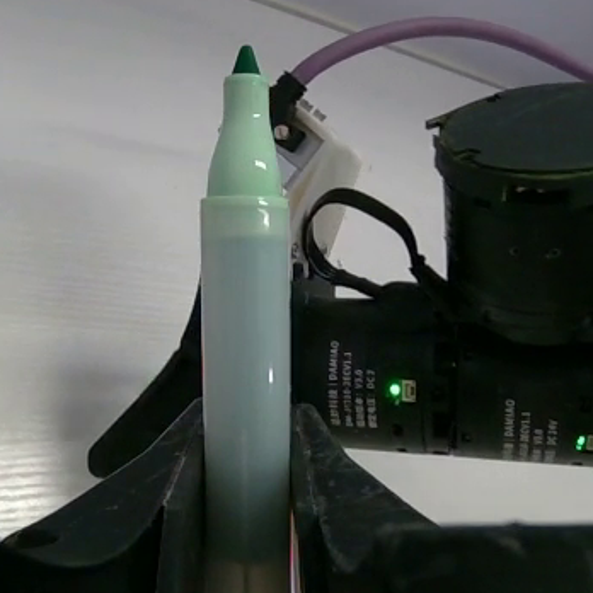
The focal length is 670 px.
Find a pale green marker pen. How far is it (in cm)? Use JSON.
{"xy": [244, 208], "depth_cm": 10.0}
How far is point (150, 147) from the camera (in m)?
0.437
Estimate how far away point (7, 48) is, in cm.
41.8
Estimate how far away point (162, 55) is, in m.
0.493
